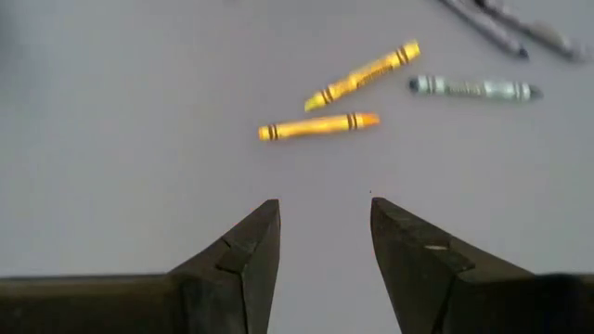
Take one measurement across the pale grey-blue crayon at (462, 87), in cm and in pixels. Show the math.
Actual span ≈ 9.5 cm
Edge pixels: (409, 83), (542, 93)
Span in the image = √((542 - 409)² + (93 - 83)²) = 133 px
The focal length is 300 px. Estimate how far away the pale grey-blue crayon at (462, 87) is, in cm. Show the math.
Depth = focal length · actual span / span in the image = 300 · 9.5 / 133 = 21.4 cm
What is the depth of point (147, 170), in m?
0.253
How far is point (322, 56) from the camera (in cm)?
22.8
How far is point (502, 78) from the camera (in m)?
0.219
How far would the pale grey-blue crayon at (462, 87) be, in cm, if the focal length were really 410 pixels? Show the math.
Depth = focal length · actual span / span in the image = 410 · 9.5 / 133 = 29.3 cm
